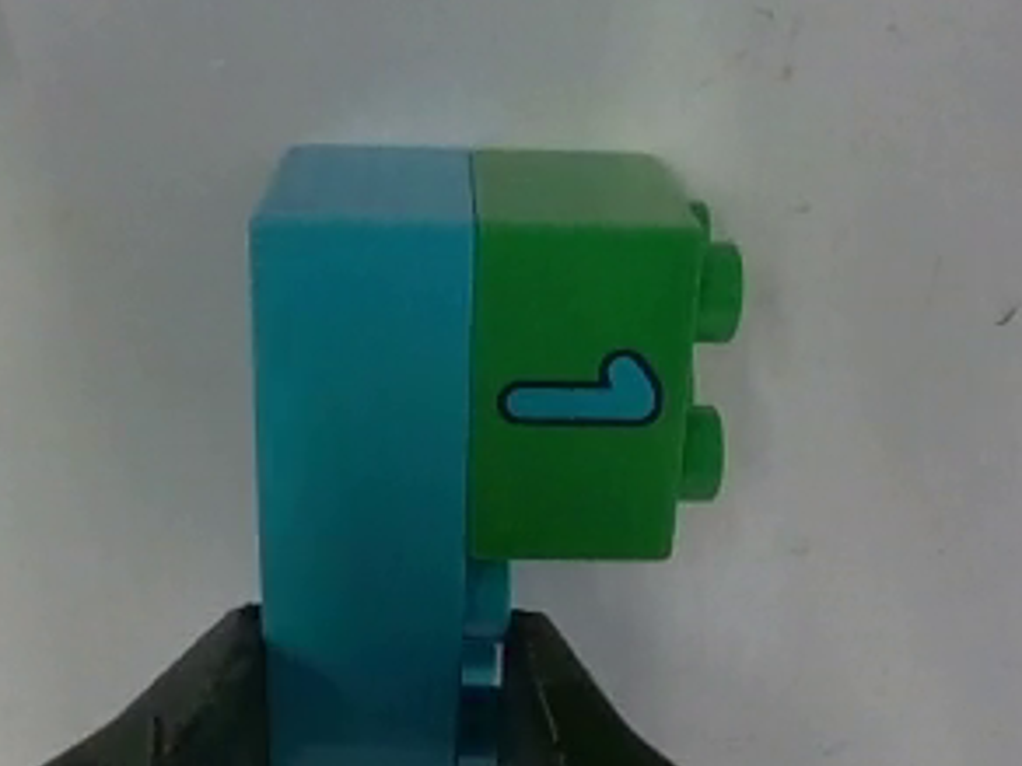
Query: Suppose the teal rectangular plastic brick at (362,236) is moved to where the green lego at (603,278) now sits. Which way does it go in the image, right or left?
Result: right
Query: Shifting my gaze from the green lego at (603,278) to the teal rectangular plastic brick at (362,236) in this shot, do my eyes move left or right?
Result: left
